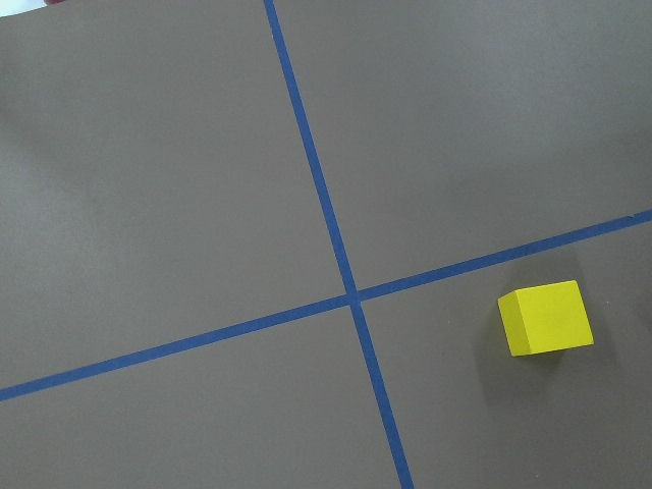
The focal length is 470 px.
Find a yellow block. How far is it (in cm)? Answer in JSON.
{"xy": [544, 316], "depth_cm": 37.1}
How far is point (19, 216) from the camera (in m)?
0.461
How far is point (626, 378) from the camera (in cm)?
40.3
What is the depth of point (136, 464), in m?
0.403
